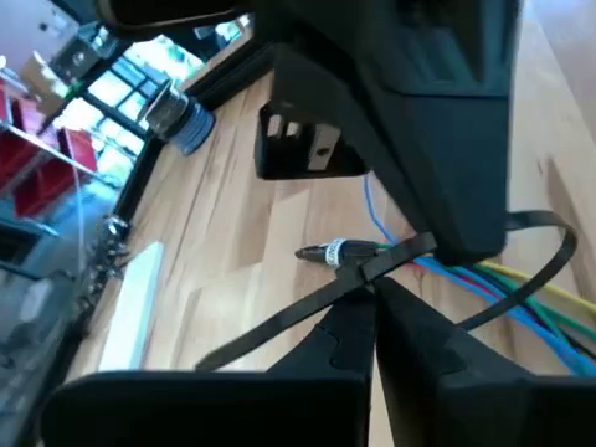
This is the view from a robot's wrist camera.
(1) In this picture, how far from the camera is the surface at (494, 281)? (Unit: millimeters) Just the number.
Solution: 178
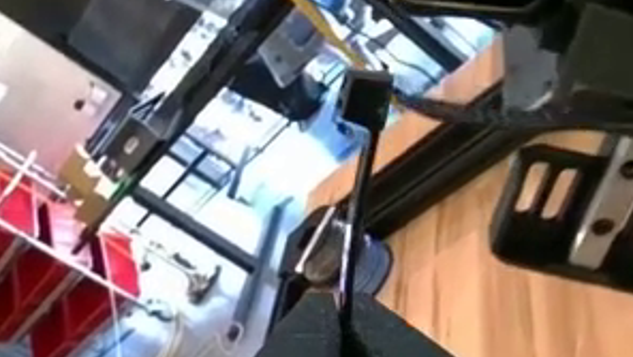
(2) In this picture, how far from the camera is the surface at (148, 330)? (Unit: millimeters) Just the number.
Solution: 3925
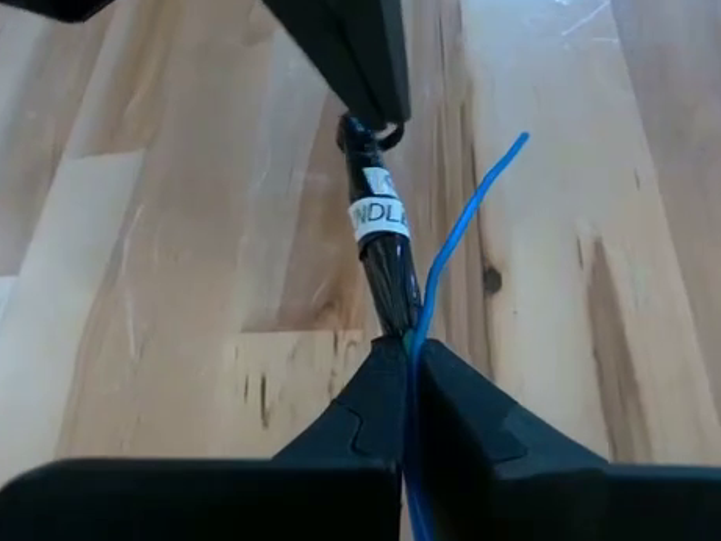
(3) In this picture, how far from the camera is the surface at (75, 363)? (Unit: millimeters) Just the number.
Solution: 165
